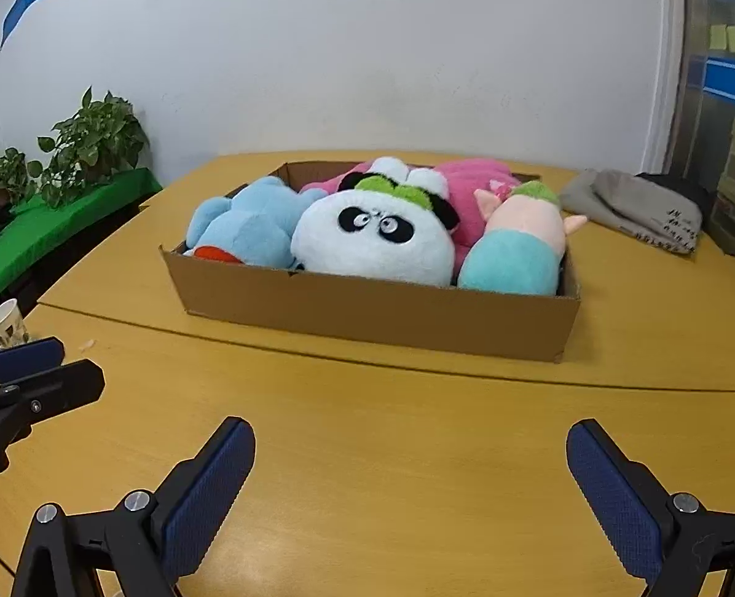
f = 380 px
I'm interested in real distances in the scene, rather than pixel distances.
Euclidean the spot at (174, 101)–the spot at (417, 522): 135.1 centimeters
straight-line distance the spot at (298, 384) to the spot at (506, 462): 20.7 centimeters
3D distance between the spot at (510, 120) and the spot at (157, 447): 102.8 centimeters
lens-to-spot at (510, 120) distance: 88.7 centimeters
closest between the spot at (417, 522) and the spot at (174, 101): the spot at (417, 522)
